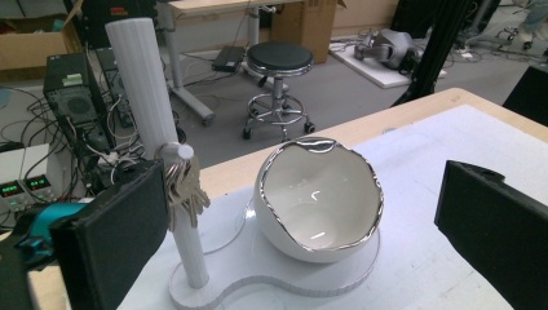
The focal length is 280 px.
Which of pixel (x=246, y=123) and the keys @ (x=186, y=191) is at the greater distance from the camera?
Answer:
pixel (x=246, y=123)
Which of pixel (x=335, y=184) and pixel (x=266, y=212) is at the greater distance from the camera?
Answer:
pixel (x=335, y=184)
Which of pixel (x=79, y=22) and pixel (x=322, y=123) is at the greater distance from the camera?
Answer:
pixel (x=79, y=22)
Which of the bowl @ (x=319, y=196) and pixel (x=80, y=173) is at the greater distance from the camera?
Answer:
pixel (x=80, y=173)
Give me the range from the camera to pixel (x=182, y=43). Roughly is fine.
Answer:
approx. 1.7 meters
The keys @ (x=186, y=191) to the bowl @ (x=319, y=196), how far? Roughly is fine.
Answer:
approx. 0.2 meters
